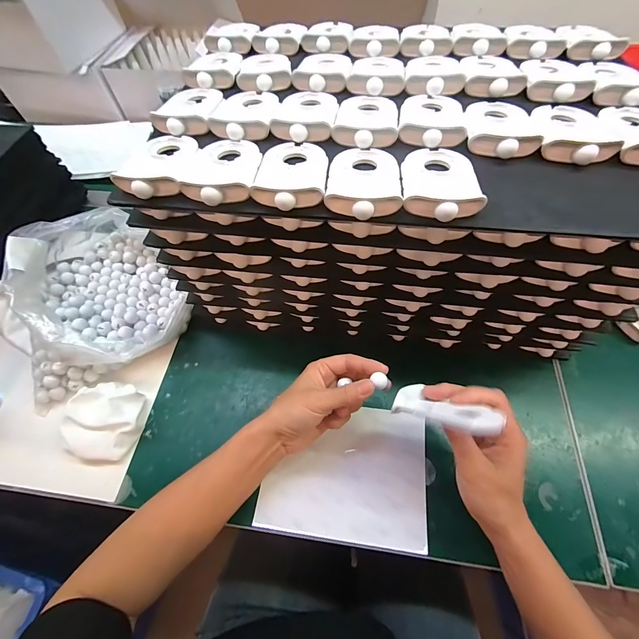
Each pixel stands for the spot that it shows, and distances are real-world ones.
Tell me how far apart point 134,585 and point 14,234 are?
42.3 cm

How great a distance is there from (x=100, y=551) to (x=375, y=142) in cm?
43.5

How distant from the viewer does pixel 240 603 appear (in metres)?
0.44

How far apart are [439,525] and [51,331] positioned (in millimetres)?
470

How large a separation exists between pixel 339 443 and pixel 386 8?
146.6 cm

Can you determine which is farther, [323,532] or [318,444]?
[318,444]

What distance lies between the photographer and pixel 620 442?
0.37 m

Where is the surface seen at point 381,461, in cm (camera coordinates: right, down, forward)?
(6.9, 15.8, 36.7)

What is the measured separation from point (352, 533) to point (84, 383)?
35.9 cm

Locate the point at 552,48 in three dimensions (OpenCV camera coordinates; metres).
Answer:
(0.256, -0.298, 0.362)

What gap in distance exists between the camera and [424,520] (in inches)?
13.08

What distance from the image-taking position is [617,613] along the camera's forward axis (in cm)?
64.9

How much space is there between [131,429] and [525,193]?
0.45 m

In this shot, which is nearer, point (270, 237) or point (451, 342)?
point (270, 237)

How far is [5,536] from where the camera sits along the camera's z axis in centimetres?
77.1

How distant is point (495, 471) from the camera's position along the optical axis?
0.28m

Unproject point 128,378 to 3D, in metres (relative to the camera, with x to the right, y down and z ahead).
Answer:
(-0.242, 0.074, 0.418)

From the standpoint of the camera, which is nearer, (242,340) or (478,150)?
(478,150)

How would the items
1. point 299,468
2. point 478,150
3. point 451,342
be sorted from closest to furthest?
point 478,150 < point 299,468 < point 451,342

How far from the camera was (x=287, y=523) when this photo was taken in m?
0.33

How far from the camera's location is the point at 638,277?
0.28 m

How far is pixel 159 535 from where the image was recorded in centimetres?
28.8

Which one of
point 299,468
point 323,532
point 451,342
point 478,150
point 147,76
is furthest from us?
point 147,76
